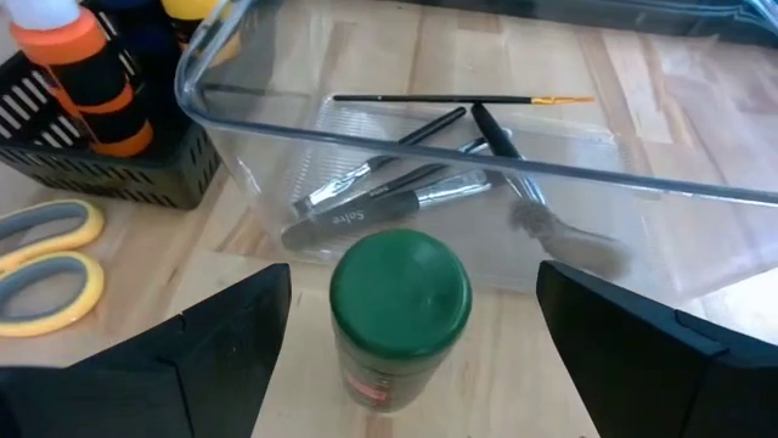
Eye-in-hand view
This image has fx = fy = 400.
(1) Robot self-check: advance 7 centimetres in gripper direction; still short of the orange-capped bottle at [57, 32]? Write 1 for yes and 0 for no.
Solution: 1
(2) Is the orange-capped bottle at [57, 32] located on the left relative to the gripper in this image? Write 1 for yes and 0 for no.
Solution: 1
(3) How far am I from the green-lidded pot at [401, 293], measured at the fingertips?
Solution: Around 0.022 metres, I'd say.
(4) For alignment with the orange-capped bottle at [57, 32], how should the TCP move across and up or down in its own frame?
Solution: Move 0.156 metres to the left and 0.071 metres up.
